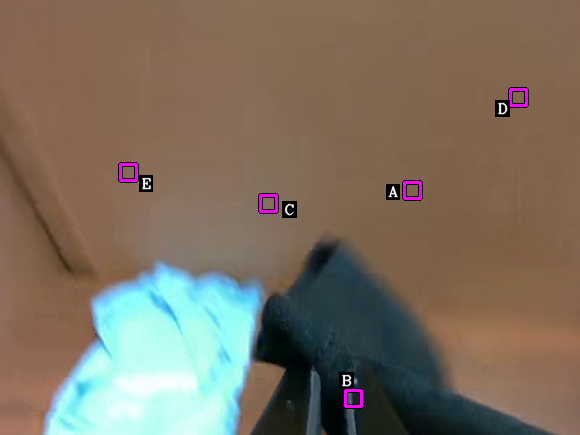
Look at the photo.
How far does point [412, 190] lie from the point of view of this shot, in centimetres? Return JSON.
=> {"result_cm": 67.0}
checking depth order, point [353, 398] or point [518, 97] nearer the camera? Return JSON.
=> {"result": "point [353, 398]"}
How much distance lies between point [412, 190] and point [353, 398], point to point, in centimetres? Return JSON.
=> {"result_cm": 62.4}
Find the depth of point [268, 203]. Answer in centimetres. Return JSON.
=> {"result_cm": 73.4}
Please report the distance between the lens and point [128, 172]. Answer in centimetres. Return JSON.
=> {"result_cm": 73.7}
